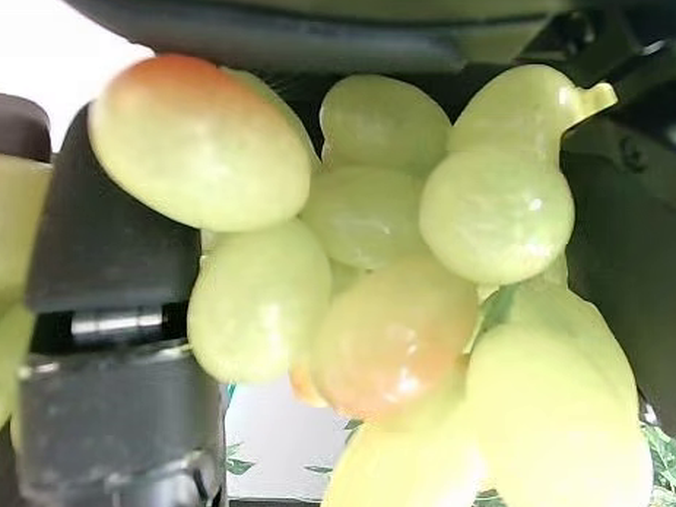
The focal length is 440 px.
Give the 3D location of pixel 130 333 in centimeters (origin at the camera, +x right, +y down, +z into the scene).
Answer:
(-2.9, 1.1, 6.9)

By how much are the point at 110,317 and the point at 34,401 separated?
0.045 ft

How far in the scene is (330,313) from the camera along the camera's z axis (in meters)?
0.075

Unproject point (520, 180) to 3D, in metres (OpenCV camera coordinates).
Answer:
(0.026, -0.011, 0.060)

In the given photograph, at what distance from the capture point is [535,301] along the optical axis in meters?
0.067

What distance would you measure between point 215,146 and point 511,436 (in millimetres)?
58

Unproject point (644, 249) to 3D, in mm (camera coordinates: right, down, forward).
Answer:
(44, -1, 58)

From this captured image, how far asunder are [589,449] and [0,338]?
93 millimetres

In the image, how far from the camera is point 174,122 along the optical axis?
0.209 feet

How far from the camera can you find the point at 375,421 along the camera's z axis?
0.073 meters

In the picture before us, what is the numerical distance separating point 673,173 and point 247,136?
0.187 feet

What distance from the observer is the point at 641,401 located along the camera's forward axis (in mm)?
74

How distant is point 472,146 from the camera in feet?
0.224

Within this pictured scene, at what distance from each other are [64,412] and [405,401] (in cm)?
4.7

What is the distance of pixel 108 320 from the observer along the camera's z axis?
0.226 ft

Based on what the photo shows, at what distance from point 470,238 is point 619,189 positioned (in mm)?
23

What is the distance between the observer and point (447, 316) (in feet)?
0.221

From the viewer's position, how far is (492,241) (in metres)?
0.061
